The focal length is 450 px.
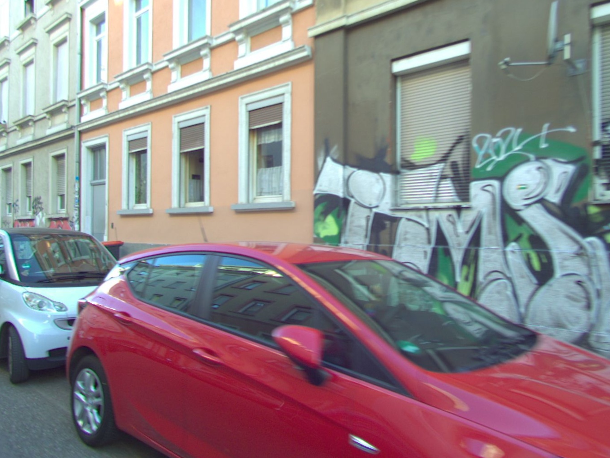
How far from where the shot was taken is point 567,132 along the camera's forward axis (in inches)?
198

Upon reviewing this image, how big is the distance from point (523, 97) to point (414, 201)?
1857 mm

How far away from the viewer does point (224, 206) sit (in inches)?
342

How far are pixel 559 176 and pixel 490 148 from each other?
0.83 metres

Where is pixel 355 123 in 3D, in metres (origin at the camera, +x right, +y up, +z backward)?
(0.76, 1.55, -6.78)

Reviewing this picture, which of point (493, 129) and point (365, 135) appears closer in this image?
point (493, 129)

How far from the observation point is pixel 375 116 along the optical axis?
6.52 metres

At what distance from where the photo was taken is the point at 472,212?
222 inches

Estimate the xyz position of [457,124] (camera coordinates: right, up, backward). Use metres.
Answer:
(2.02, 1.35, -5.98)

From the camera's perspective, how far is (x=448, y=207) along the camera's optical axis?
583cm

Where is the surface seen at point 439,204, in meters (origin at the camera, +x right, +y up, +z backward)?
(1.75, 0.31, -5.89)

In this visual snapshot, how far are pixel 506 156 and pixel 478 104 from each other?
0.74 meters

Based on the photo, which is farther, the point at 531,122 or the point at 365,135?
the point at 365,135

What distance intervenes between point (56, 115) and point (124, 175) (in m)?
4.80

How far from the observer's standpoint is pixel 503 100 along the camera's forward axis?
212 inches

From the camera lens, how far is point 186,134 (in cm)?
950

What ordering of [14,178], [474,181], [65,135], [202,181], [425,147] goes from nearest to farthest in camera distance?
1. [474,181]
2. [425,147]
3. [202,181]
4. [65,135]
5. [14,178]

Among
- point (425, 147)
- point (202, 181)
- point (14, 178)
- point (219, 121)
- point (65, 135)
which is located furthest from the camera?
point (14, 178)

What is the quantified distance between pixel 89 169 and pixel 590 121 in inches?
477

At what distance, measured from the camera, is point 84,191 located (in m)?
12.6

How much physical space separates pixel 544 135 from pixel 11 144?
1796 cm

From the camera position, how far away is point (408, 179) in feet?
21.0

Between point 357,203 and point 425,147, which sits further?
point 357,203
